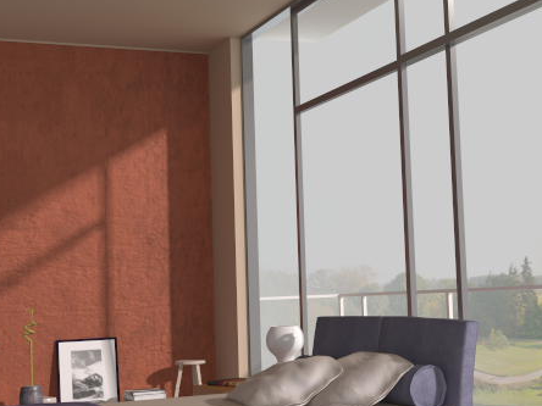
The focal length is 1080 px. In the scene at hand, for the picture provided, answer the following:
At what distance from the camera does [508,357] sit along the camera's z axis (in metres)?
24.3

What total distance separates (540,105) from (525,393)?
660cm

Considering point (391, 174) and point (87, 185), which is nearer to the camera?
point (87, 185)

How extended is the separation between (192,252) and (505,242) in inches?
655

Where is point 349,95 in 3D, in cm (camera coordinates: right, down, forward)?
(190, -259, 2599)

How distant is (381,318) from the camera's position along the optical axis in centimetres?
543

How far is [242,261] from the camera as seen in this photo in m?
8.55

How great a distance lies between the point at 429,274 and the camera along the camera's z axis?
2503cm

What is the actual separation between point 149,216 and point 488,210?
55.3 feet

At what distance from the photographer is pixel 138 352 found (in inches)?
346

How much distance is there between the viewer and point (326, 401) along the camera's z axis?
479cm

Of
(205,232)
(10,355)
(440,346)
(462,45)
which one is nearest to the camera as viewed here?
(440,346)

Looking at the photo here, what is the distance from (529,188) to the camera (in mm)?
24415

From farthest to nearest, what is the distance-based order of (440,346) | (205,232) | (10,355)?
1. (205,232)
2. (10,355)
3. (440,346)

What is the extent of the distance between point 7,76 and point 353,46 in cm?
1809

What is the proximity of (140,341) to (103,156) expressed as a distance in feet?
4.94

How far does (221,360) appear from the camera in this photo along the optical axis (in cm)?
885

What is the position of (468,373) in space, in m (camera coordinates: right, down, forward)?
(0.85, 0.74, 4.62)

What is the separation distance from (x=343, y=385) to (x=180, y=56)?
4.89m

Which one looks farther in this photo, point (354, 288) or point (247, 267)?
point (354, 288)

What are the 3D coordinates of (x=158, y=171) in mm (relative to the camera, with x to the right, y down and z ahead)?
(-908, -260, 8981)

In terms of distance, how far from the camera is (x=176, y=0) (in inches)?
300

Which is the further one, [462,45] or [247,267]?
[462,45]
